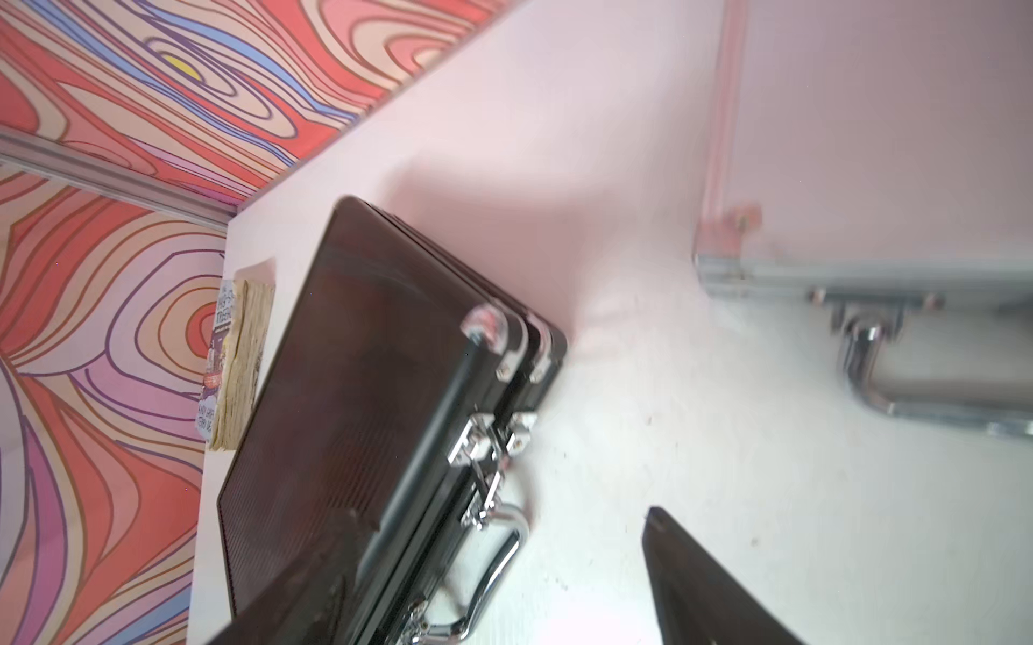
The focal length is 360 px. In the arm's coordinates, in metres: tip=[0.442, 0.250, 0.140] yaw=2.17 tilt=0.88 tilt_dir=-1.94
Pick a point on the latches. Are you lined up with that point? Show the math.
Latches: at (475, 446)
Spot straight below the gripper: (636, 469)
Gap right in the image: about -0.061 m
Gap up in the image: about 0.012 m
Image right, in the arm's axes = (cos(yaw), sin(yaw)) = (cos(2.17), sin(2.17)) = (-0.564, 0.826)
Image up, in the arm's axes = (-sin(yaw), cos(yaw)) = (-0.826, -0.564)
Move = gap right * image right + gap up * image up = -0.061 * (-0.564, 0.826) + 0.012 * (-0.826, -0.564) = (0.024, -0.057) m
New position = tip + move = (0.442, 0.250) + (0.024, -0.057) = (0.466, 0.193) m
Distance to move = sqrt(0.024^2 + (-0.057)^2) = 0.062 m
Lined up (within 0.02 m)? 0.062 >= 0.02, so no
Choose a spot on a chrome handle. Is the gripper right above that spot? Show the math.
Chrome handle: at (495, 568)
Spot straight below the gripper: (636, 469)
Gap right in the image: about -0.095 m
Gap up in the image: about -0.066 m
Image right, in the arm's axes = (cos(yaw), sin(yaw)) = (cos(2.17), sin(2.17)) = (-0.564, 0.826)
Image up, in the arm's axes = (-sin(yaw), cos(yaw)) = (-0.826, -0.564)
Move = gap right * image right + gap up * image up = -0.095 * (-0.564, 0.826) + (-0.066) * (-0.826, -0.564) = (0.108, -0.041) m
New position = tip + move = (0.442, 0.250) + (0.108, -0.041) = (0.550, 0.209) m
Distance to move = sqrt(0.108^2 + (-0.041)^2) = 0.116 m
Lined up (within 0.02 m)? 0.116 >= 0.02, so no
